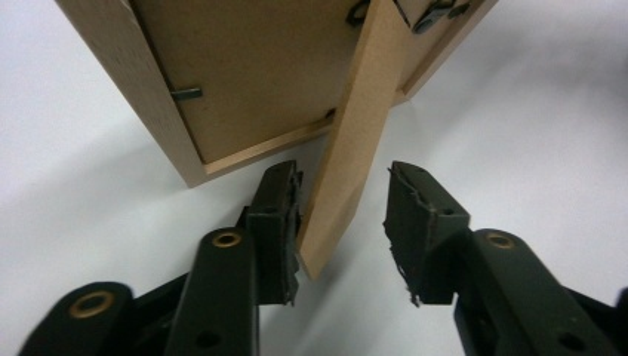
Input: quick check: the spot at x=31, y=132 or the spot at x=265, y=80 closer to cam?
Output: Should be the spot at x=265, y=80.
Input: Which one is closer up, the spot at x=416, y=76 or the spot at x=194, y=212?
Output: The spot at x=194, y=212 is closer to the camera.
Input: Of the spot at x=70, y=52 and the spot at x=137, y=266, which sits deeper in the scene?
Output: The spot at x=70, y=52 is the more distant one.
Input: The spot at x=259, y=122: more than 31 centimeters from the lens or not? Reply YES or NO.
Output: NO.
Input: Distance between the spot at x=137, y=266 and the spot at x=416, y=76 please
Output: 15.0 centimeters
